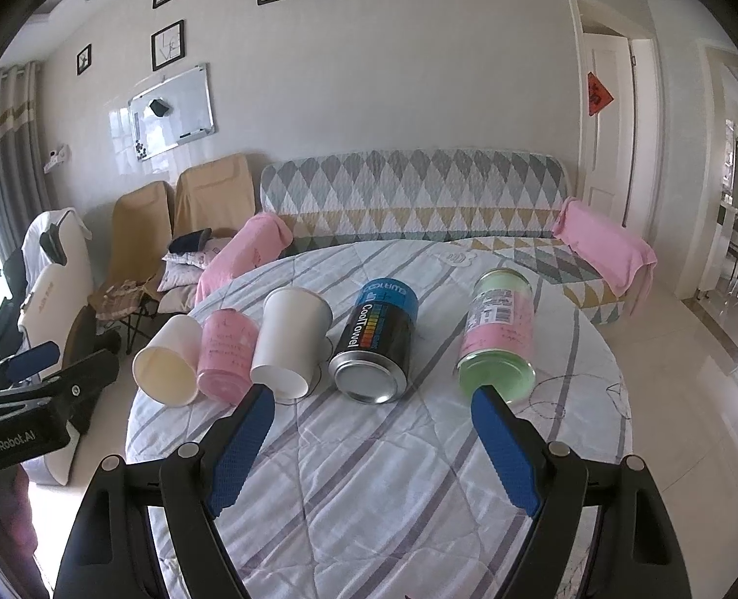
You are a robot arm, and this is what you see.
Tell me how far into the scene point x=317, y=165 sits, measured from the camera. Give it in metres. 1.29 meters
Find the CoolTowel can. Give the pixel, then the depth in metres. x=377, y=337, 0.23 meters
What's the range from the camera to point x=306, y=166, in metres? 1.29 meters
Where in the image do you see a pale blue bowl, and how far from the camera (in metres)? There isn't a pale blue bowl in this view.
